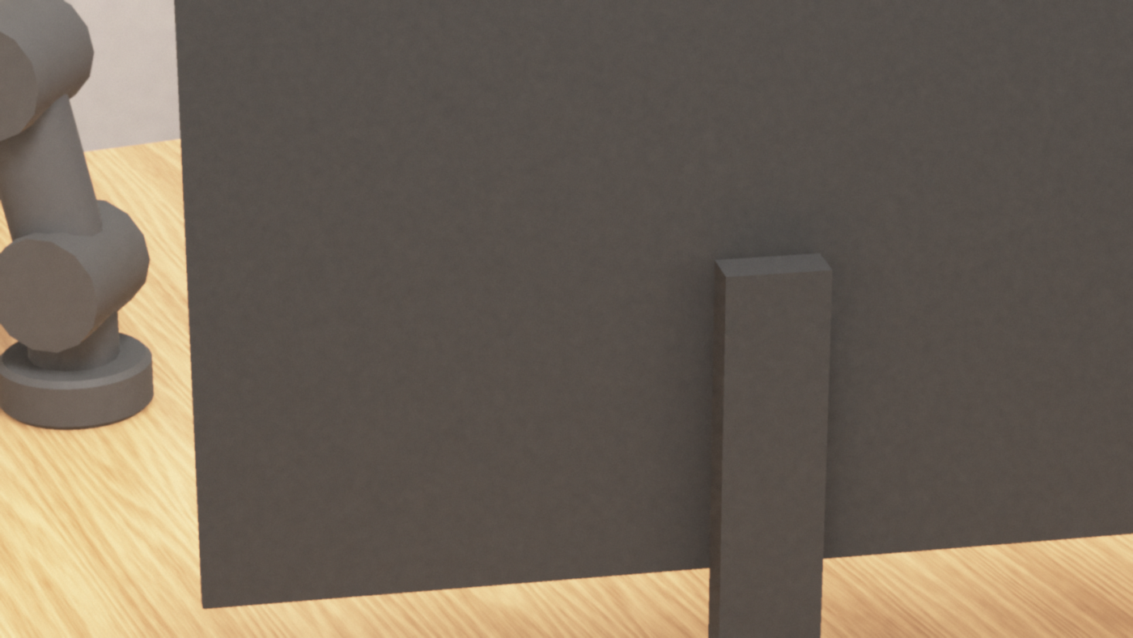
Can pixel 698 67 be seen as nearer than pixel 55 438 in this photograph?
Yes

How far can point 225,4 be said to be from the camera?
1547mm

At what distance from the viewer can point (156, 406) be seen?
218.3 centimetres

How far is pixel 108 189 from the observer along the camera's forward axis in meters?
2.606

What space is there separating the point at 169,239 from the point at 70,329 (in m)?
0.380

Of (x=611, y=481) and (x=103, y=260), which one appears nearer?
(x=611, y=481)

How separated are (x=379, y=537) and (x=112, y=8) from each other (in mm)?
3298

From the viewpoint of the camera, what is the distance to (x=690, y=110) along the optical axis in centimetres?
161.0

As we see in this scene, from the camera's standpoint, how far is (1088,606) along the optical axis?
1.901 metres

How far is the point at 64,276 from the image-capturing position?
2.108m

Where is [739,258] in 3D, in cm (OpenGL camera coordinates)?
(8.8, 3.1, -164.2)

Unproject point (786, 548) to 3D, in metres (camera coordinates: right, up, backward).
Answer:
(0.114, -0.119, -1.678)

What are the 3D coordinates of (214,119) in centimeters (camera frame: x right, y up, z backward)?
(-17.1, 9.7, -156.7)

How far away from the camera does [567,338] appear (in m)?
1.642

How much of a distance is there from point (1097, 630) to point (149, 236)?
36.33 inches

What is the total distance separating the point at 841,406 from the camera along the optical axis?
5.526ft

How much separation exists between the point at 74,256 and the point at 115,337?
0.085 m

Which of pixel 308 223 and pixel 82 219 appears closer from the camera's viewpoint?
pixel 308 223

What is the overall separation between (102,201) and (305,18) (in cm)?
65.1

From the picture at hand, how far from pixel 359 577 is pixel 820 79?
1.144 feet

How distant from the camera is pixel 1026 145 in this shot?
1650 mm
